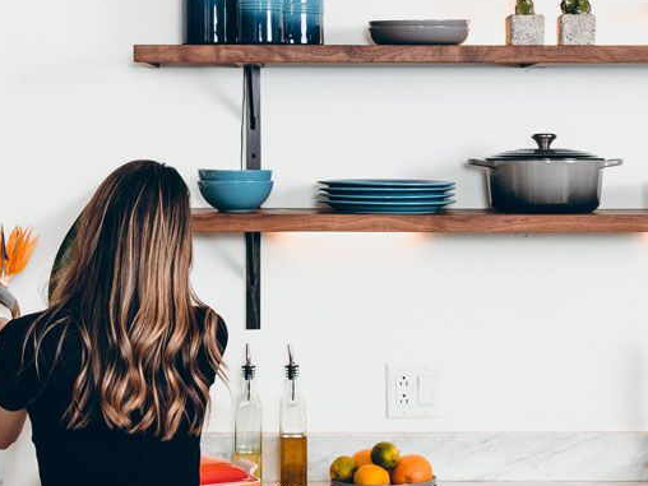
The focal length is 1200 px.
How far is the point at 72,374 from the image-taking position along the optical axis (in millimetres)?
1863

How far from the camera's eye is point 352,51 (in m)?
2.41

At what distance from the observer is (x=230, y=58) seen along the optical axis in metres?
2.43

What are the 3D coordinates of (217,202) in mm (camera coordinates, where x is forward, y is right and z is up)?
(2462, -217, 83)

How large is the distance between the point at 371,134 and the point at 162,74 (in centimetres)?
48

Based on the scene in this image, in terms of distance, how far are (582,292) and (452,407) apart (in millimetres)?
386

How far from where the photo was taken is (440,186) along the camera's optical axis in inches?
97.4

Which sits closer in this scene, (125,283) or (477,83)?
(125,283)

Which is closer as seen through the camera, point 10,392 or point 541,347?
point 10,392

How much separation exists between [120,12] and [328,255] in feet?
2.30

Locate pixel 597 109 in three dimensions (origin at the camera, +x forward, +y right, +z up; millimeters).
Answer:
(2647, 605, 296)

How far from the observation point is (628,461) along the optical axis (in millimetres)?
2642

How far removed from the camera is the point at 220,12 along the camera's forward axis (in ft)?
8.11

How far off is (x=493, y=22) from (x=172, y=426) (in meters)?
1.22

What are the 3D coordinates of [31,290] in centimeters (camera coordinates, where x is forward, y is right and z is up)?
(269, -65, -10)

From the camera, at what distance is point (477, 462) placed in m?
2.65

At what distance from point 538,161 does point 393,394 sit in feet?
2.05

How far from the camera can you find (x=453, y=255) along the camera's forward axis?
2.67 metres

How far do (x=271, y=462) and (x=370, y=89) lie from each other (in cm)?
85

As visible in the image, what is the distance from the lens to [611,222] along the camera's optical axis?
2409mm
